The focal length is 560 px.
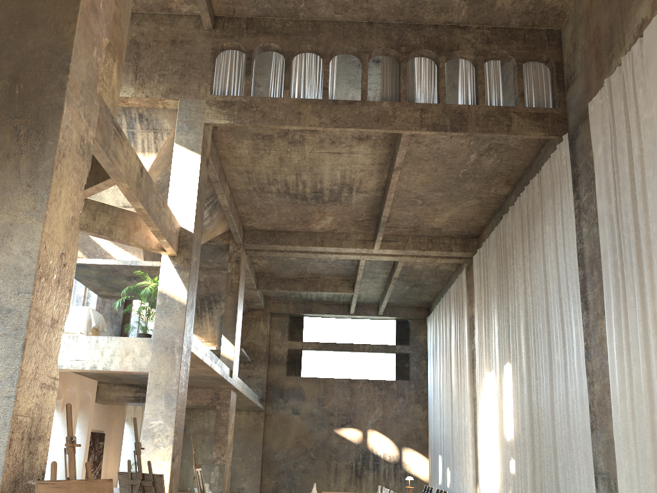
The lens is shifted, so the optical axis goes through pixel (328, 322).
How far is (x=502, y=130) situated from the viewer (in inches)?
487

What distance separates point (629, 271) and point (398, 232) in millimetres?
10586

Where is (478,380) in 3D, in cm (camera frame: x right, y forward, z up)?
(486, 1830, -189)

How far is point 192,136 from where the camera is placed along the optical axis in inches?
482

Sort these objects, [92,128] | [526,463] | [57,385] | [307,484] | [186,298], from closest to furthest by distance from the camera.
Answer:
[57,385]
[92,128]
[186,298]
[526,463]
[307,484]

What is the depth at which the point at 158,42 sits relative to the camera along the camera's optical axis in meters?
12.8

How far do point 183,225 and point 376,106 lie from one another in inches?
197

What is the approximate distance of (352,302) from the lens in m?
26.2

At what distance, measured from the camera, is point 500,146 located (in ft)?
45.4

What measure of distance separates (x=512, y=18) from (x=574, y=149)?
343 centimetres

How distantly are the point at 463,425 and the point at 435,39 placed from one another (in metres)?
12.4

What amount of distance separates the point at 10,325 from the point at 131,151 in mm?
5234

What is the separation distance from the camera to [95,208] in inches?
419

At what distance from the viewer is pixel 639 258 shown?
906 cm

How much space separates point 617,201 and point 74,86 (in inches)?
341

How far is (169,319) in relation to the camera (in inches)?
445

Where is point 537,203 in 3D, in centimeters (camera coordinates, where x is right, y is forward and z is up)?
(504, 1361, 289)

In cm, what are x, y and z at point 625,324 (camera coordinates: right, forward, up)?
(492, 934, -3)

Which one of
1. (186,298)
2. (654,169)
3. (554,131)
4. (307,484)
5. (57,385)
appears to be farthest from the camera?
(307,484)

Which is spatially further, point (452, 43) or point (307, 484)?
point (307, 484)

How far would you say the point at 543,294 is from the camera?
13.1 m

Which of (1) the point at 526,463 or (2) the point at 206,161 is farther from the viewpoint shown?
(1) the point at 526,463
